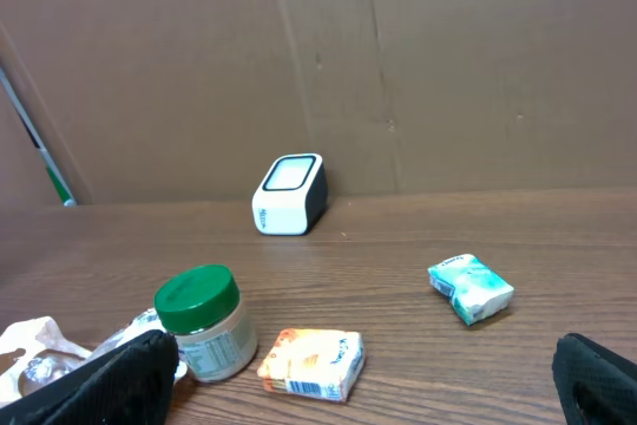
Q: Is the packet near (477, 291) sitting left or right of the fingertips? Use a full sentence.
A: Compared with the jaws, the packet near (477, 291) is off to the right.
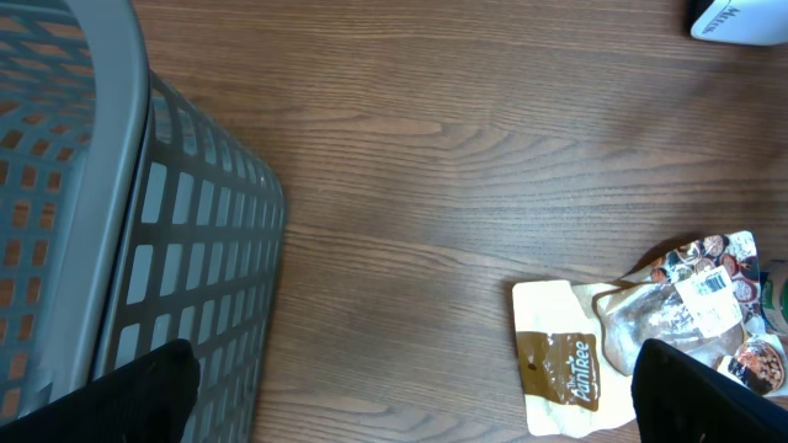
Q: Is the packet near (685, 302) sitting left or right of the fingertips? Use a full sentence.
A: Compared with the jaws, the packet near (685, 302) is off to the right.
